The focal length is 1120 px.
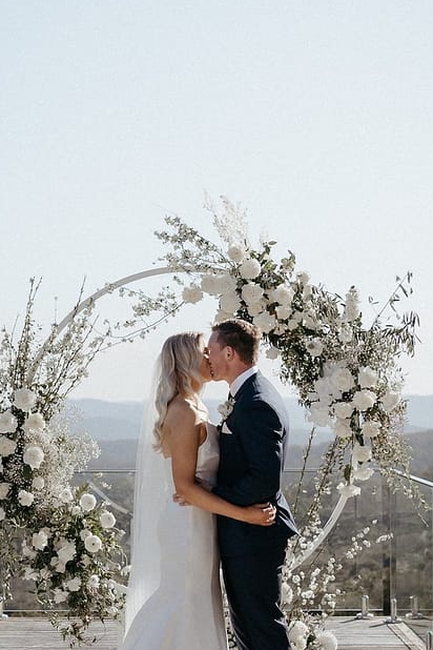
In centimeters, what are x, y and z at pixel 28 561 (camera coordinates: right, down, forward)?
(-106, 133, 634)

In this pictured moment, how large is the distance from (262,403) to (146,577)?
118 centimetres

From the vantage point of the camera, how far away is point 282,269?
6645mm

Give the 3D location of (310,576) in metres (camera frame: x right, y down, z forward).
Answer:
(0.60, 1.61, 7.18)

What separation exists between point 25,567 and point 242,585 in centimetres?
142

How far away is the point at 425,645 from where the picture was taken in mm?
8450

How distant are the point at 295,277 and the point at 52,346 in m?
1.49

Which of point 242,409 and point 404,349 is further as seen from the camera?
point 404,349

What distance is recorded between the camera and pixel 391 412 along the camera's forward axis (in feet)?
21.5

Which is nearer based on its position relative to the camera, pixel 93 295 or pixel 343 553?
pixel 93 295

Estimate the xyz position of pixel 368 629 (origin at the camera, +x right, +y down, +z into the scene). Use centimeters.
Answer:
(123, 247, 913)

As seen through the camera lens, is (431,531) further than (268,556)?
Yes

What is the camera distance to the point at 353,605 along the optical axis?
9.93m

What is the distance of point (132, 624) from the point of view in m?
5.75

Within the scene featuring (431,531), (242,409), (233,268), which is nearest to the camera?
(242,409)

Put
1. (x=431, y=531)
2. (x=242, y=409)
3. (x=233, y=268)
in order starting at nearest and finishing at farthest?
(x=242, y=409)
(x=233, y=268)
(x=431, y=531)

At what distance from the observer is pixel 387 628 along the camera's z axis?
30.0 ft

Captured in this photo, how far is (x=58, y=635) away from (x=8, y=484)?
10.2 ft

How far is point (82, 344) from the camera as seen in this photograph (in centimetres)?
660

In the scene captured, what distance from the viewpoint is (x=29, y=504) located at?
613cm

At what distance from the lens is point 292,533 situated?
574 cm

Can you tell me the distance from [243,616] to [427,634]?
3201 millimetres

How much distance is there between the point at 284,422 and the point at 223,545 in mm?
695
